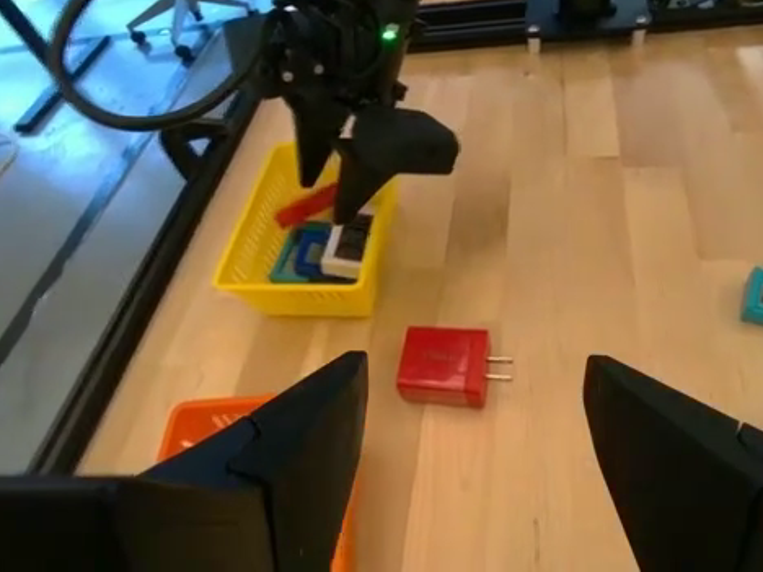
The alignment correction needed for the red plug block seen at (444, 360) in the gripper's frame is 1 mm right and 106 mm down.
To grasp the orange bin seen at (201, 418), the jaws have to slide left.
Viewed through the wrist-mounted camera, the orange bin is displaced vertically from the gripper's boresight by 129 mm down.
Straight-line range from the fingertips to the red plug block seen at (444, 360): 231 mm.
